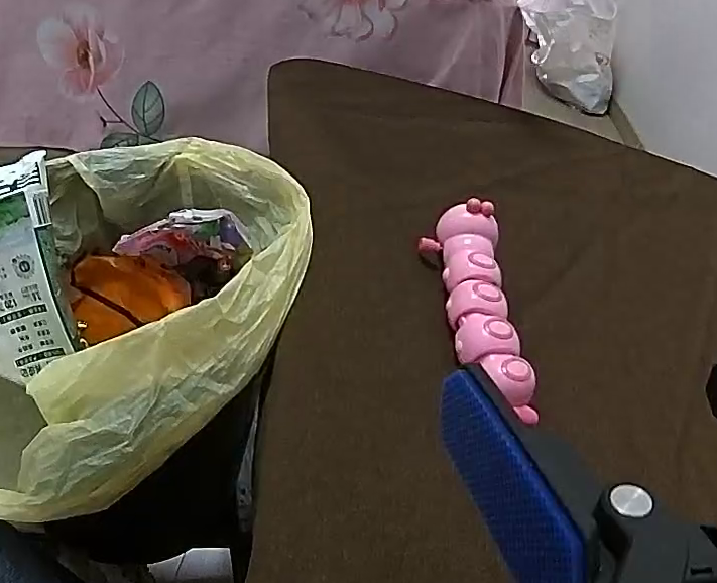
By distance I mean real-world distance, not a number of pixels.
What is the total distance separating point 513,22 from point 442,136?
23.1cm

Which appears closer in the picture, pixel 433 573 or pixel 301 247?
pixel 433 573

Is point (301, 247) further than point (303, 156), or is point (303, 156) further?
point (303, 156)

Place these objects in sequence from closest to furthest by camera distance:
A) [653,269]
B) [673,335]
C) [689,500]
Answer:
[689,500] < [673,335] < [653,269]

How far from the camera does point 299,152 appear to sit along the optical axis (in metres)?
0.418

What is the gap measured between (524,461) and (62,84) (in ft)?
2.374

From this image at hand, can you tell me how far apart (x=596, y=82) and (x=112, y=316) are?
1856 millimetres

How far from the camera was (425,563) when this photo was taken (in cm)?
23.0

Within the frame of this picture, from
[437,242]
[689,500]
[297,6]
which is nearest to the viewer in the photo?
[689,500]

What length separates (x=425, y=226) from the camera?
0.392 m

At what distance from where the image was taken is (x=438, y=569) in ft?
0.753

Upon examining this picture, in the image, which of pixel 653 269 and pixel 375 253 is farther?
pixel 653 269

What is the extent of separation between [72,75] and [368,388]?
0.571 meters

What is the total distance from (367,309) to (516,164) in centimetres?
24.5

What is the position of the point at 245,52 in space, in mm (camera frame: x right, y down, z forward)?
(-114, -252, 615)

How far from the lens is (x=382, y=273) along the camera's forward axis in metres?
0.345

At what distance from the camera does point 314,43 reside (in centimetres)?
60.6

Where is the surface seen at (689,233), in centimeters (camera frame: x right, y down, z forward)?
(31.1, -4.2, 51.6)

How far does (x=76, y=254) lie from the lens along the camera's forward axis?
0.405 meters

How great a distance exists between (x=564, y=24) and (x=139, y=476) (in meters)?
1.845

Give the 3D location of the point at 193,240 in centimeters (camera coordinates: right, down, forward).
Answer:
(-10.4, -3.2, 38.1)

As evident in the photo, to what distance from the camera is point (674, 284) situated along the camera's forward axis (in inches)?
17.27

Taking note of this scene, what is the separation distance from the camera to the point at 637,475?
11.51 inches
